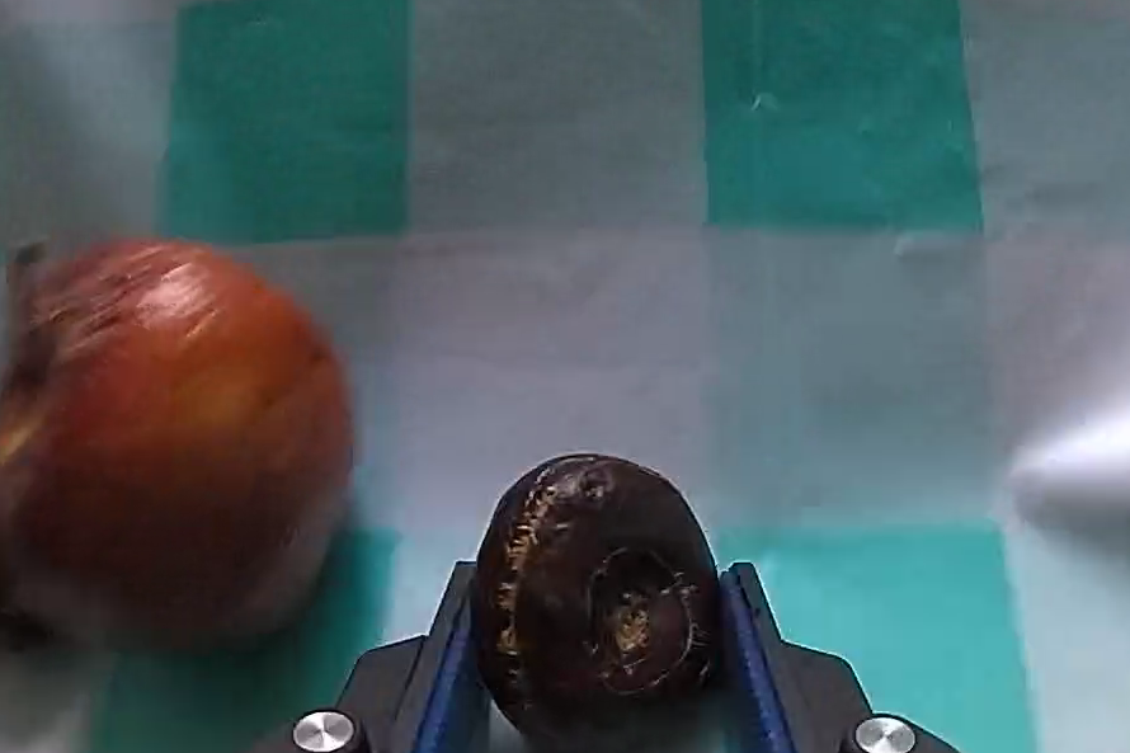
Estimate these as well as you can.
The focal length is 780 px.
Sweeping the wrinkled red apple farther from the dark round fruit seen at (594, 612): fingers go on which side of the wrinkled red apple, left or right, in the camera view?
right
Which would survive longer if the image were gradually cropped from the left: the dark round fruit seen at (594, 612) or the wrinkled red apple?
the dark round fruit
